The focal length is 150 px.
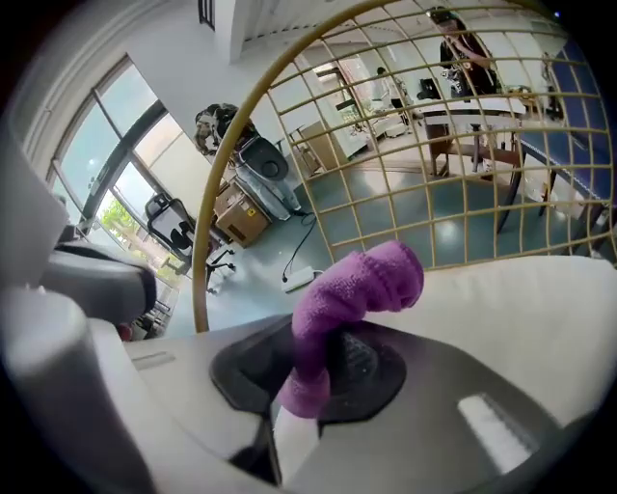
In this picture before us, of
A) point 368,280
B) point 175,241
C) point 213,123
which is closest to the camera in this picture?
point 368,280

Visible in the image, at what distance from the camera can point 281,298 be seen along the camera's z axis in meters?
0.863

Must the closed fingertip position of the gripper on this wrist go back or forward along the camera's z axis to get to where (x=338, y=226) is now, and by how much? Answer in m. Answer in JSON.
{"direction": "forward", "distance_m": 0.955}

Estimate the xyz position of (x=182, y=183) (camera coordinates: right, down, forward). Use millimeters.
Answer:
(-2144, -995, 1845)

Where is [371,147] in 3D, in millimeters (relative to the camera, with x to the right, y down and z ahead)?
(1193, -1932, 2484)

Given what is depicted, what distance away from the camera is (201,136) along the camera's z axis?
2.930 feet

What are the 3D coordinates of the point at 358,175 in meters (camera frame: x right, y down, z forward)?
(0.549, -0.816, 1.597)

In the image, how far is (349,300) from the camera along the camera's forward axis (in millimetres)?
71

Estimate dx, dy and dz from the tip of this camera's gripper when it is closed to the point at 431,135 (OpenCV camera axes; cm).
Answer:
(75.6, -73.2, 52.3)

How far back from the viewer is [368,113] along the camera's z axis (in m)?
2.661

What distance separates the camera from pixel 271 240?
1.470m

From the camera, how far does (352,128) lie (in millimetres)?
2554

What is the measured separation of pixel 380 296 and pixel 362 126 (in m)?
3.728

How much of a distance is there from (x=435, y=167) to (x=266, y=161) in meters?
1.340

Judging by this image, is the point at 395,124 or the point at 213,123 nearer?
the point at 213,123

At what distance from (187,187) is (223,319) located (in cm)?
224.2

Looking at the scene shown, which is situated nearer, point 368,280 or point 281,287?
point 368,280

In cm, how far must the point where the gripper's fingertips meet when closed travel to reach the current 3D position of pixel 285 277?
82.8

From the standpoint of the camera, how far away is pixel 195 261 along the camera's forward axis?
0.366 ft

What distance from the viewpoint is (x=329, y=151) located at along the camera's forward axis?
7.684ft

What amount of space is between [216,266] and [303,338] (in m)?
1.929

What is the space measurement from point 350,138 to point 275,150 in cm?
218.3

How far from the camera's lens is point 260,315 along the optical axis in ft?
2.778

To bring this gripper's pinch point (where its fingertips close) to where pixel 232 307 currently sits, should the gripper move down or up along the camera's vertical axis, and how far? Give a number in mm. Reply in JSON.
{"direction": "down", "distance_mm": 479}

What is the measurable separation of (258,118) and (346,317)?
106.12 inches

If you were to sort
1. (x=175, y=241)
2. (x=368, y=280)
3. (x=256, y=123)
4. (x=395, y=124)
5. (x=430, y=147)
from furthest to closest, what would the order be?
1. (x=395, y=124)
2. (x=256, y=123)
3. (x=175, y=241)
4. (x=430, y=147)
5. (x=368, y=280)
